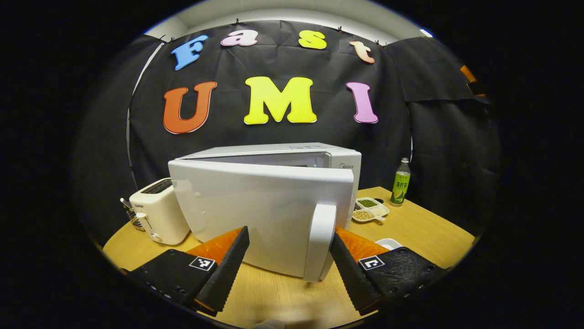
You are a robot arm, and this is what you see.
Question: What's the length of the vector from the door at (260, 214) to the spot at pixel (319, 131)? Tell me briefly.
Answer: Somewhere around 0.571 m.

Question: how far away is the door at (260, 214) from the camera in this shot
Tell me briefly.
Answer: The camera is 0.153 m from the door at (260, 214).

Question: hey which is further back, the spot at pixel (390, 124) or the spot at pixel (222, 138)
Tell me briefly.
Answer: The spot at pixel (390, 124), by depth.

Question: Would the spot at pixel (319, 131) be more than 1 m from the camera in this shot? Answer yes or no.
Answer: no

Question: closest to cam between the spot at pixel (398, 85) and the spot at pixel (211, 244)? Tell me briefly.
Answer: I'd say the spot at pixel (211, 244).

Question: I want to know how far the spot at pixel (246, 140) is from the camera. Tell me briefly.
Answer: That's 0.592 m.

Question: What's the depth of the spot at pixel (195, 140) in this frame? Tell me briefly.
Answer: Approximately 0.529 m.

